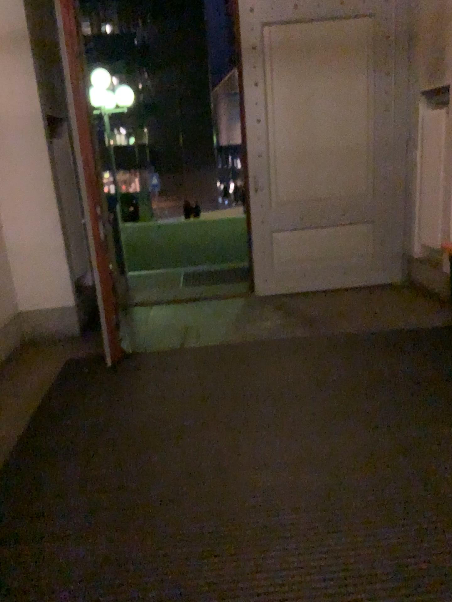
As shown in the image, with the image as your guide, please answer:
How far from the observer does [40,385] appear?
355 centimetres

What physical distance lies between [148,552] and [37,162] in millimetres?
3099

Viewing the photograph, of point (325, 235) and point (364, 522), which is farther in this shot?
point (325, 235)

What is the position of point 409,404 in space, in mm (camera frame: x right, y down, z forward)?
(1065, 636, 2918)

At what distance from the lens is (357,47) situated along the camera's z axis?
14.9 ft

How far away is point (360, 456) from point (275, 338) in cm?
167

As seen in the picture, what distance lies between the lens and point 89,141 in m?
3.30

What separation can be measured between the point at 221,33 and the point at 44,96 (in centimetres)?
178

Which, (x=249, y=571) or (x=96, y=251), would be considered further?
(x=96, y=251)

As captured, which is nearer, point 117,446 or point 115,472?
point 115,472

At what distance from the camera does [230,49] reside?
15.2ft

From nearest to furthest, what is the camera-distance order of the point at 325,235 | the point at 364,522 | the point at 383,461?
the point at 364,522 < the point at 383,461 < the point at 325,235

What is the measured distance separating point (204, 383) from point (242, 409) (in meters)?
0.45

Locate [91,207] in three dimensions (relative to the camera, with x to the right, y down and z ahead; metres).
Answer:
(-0.90, -0.59, 3.41)

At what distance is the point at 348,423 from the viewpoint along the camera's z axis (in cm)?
278

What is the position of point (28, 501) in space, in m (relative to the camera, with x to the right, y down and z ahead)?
(-0.91, 0.95, 2.33)

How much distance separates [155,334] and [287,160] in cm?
204

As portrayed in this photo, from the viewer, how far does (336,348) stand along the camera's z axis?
12.5ft

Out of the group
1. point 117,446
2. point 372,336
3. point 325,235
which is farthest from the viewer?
point 325,235

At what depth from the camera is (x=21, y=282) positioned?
4195 mm

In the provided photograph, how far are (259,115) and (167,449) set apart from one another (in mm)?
3249

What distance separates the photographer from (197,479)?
7.85 feet

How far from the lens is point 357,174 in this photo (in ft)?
15.9
